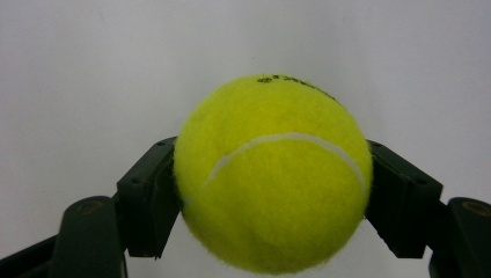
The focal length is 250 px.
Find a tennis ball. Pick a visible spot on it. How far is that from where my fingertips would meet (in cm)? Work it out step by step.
Where the fingertips would meet: pixel (264, 153), depth ~ 11.2 cm
Tennis ball: pixel (273, 158), depth ~ 6.3 cm
Forward = object depth - fingertip depth = 6.3 - 11.2 = -4.9 cm
Right of the fingertips ~ -0.2 cm
Down from the fingertips ~ -0.2 cm
Straight-line distance = sqrt(forward**2 + right**2 + down**2) = sqrt((-4.9)**2 + (-0.2)**2 + (-0.2)**2) = 4.9 cm
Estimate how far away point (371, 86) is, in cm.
18.2
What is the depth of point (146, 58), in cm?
15.9
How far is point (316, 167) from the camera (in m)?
0.065
